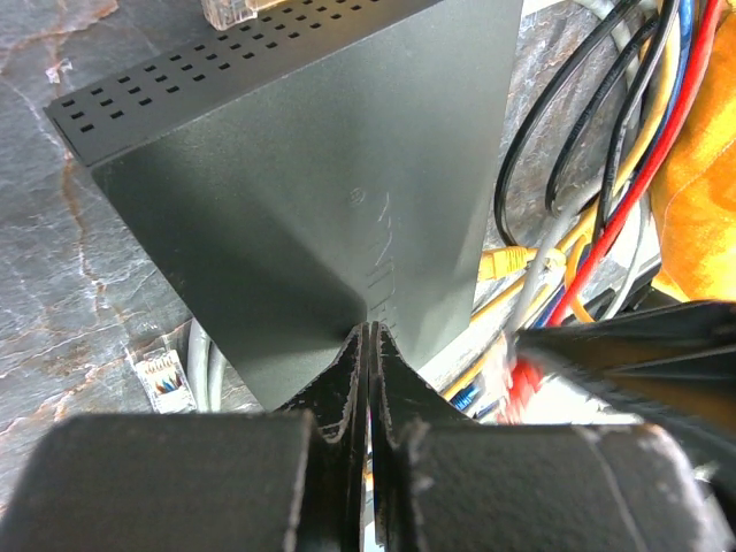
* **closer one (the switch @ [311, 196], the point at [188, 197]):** the point at [188, 197]
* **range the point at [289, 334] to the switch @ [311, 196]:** 4.4 cm
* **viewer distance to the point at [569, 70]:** 18.5 cm
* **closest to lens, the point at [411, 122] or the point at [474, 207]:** the point at [411, 122]
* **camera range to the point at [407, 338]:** 18.0 cm
